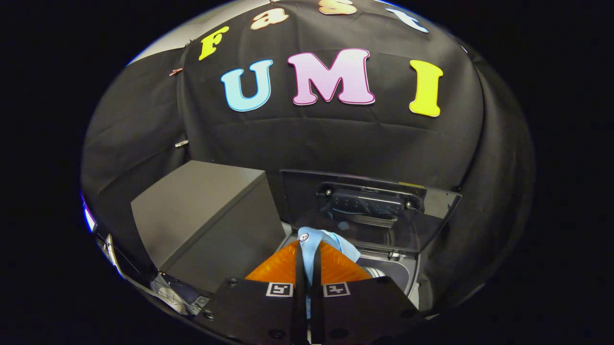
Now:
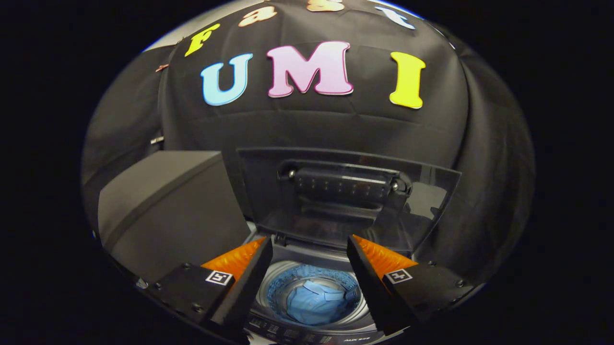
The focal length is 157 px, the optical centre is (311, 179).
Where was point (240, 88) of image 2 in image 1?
[264, 95]
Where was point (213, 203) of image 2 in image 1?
[257, 213]
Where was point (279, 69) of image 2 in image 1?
[302, 77]
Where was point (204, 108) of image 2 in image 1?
[229, 114]
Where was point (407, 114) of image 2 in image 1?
[425, 122]
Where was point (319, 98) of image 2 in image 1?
[342, 107]
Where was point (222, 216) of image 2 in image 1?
[264, 222]
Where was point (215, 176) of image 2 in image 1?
[261, 191]
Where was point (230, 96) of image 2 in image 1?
[255, 102]
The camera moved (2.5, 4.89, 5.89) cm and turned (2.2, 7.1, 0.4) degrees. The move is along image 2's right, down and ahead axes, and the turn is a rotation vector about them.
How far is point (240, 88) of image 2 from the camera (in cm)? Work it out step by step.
Same point in image 1: (264, 95)
Lens distortion: too large to triangulate
Depth ≈ 55.4 cm
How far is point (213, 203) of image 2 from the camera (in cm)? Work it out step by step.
Same point in image 1: (257, 213)
Lens distortion: too large to triangulate
Depth ≈ 25.1 cm
